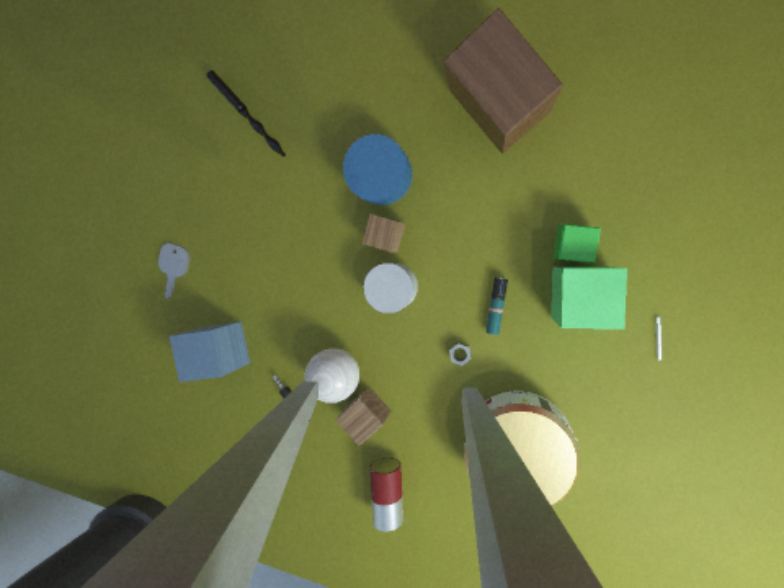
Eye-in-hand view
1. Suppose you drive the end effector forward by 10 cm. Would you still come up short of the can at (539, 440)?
No
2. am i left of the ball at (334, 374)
No
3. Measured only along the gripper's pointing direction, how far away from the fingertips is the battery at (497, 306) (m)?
0.137 m in the pointing direction.
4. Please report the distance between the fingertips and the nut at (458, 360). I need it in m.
Roughly 0.154 m.
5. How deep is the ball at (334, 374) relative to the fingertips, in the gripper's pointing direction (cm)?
11.4 cm more.
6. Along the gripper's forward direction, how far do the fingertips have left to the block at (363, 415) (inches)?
About 4.5 in, forward only.
